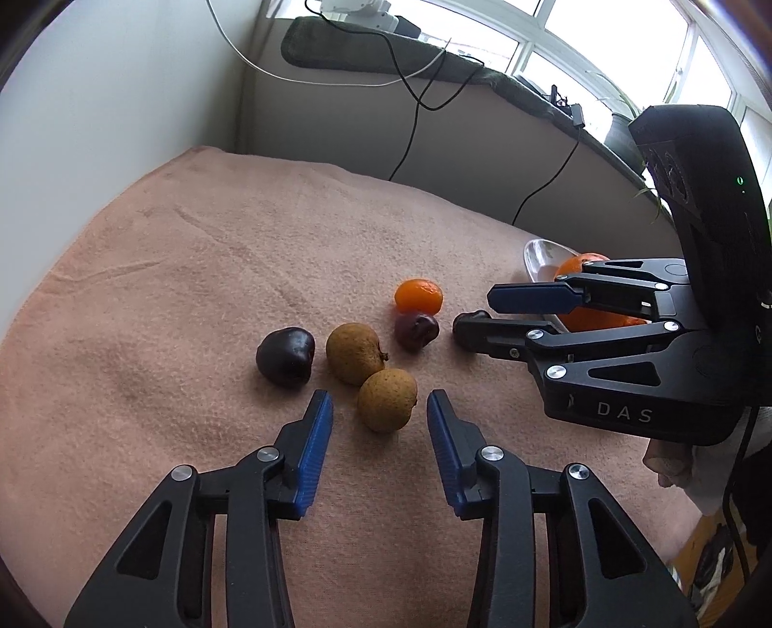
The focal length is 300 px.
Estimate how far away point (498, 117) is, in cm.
35.3
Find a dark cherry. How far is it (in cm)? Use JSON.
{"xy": [285, 355], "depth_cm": 11.8}
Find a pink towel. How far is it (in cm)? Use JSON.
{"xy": [193, 251], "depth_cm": 16.2}
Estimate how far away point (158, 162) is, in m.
0.205
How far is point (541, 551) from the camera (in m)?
0.099
